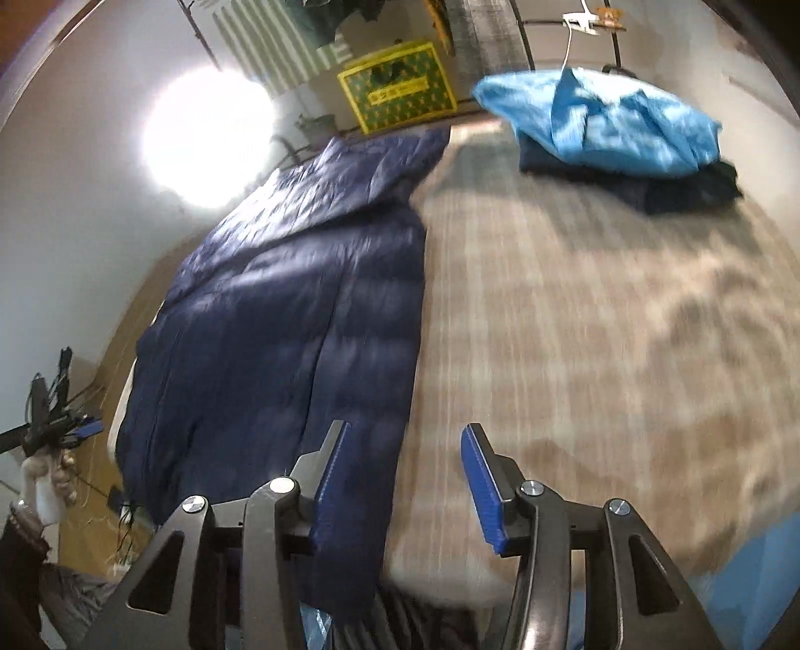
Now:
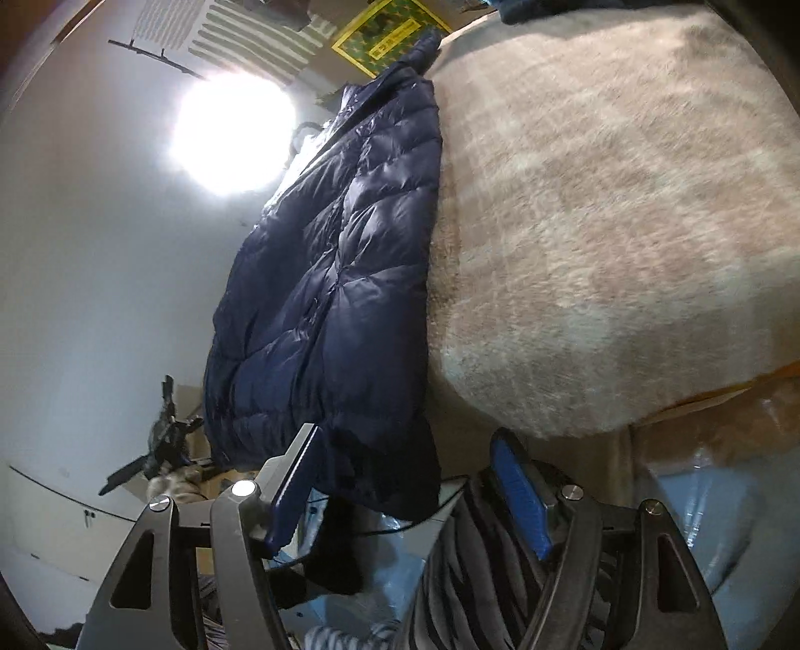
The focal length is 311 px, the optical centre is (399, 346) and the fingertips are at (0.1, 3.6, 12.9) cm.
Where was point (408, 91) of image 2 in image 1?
[400, 243]
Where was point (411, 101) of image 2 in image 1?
[401, 265]
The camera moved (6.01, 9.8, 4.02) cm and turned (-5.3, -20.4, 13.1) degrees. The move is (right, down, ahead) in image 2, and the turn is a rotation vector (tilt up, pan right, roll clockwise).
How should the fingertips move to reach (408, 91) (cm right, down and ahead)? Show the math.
In image 1: (400, 243)
Lens distortion: too large to triangulate
Depth by eye: about 19.6 cm
Right of the camera: about 0.8 cm
Down from the camera: about -21.5 cm
From the fingertips = (right, down, depth) - fingertips = (0.8, -21.5, 19.6) - (0.1, 3.6, 12.9) = (0.7, -25.1, 6.7) cm
Would closing now pinch that exact spot? no
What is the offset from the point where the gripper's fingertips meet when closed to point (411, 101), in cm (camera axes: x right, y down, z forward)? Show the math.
In image 1: (401, 265)
Lens distortion: too large to triangulate
Depth by eye: about 18.4 cm
Right of the camera: about 0.9 cm
Down from the camera: about -18.9 cm
From the fingertips = (right, down, depth) - fingertips = (0.9, -18.9, 18.4) - (0.1, 3.6, 12.9) = (0.8, -22.5, 5.5) cm
Would closing now pinch that exact spot? no
